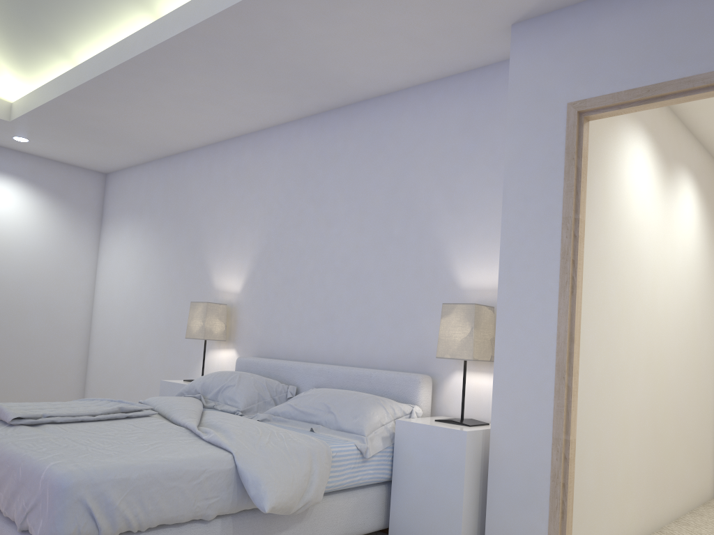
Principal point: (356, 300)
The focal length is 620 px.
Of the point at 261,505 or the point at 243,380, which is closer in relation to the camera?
the point at 261,505

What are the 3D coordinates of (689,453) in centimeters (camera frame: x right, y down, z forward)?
(219, 101, 407)

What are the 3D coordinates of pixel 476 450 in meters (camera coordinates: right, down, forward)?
(0.54, 0.68, 2.78)

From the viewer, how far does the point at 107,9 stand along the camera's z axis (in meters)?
3.67

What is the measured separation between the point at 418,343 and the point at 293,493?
136cm

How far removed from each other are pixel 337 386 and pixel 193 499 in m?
1.53

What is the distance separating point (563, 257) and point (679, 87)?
777 mm

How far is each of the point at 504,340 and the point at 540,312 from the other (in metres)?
0.21

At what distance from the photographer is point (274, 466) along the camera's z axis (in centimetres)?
236

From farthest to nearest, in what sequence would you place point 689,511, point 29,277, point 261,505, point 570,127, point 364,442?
1. point 29,277
2. point 689,511
3. point 364,442
4. point 570,127
5. point 261,505

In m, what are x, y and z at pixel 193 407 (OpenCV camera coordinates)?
(-0.84, 0.55, 3.18)

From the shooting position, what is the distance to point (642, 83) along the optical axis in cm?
248

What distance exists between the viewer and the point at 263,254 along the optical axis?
4.45 metres

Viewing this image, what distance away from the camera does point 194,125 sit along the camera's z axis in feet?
15.1

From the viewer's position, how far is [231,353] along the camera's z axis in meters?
4.58

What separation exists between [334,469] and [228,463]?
577 millimetres

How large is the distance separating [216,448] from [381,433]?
894 mm

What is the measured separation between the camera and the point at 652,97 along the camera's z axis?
247 centimetres

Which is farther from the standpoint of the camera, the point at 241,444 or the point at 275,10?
the point at 275,10

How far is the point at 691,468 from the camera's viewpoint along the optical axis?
4.11 m

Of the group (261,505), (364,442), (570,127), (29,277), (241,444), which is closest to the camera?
(261,505)

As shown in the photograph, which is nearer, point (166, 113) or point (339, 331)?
point (339, 331)

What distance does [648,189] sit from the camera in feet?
11.3
